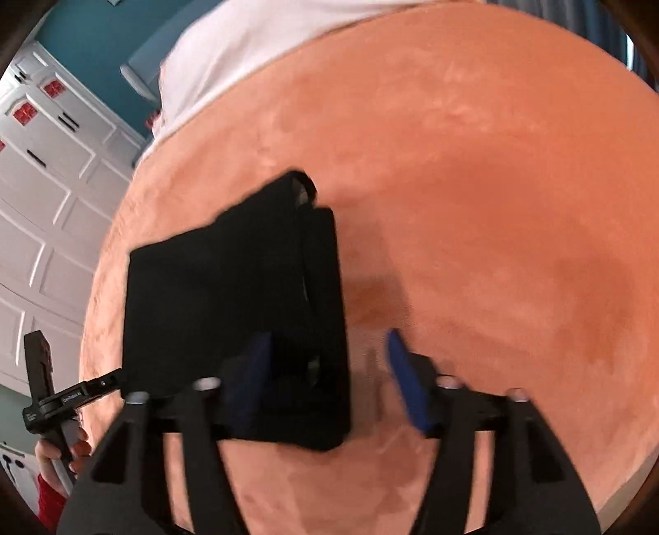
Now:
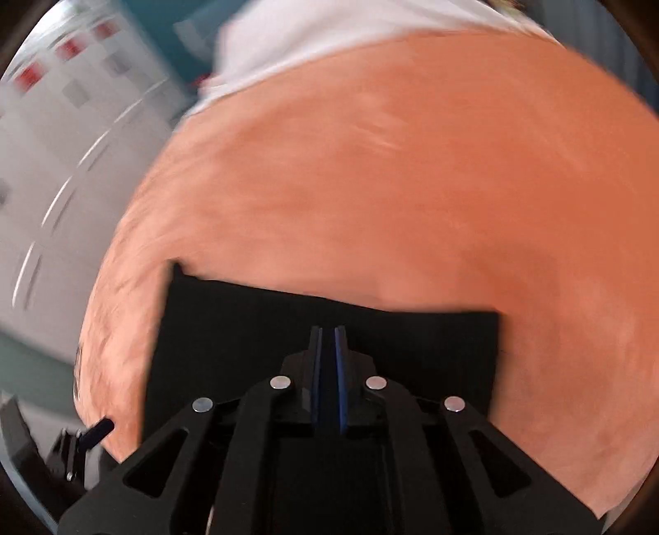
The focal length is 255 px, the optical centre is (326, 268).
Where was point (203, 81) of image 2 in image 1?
[154, 120]
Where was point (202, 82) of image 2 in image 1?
[153, 120]
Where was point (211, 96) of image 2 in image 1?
[155, 139]
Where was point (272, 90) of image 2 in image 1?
[202, 124]
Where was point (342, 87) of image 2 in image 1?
[253, 108]
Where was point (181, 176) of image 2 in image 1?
[134, 225]
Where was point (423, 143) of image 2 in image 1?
[305, 150]
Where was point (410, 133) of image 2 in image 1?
[295, 143]
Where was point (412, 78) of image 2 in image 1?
[313, 81]
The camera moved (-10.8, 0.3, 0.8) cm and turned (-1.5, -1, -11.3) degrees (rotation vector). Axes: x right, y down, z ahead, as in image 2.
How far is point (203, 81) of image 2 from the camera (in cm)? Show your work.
Same point in image 1: (154, 120)
Lens distortion: too large to triangulate
Estimated depth ≈ 138.1 cm
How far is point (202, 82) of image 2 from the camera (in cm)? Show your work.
Same point in image 1: (153, 120)
Lens distortion: too large to triangulate
Estimated depth ≈ 138.3 cm
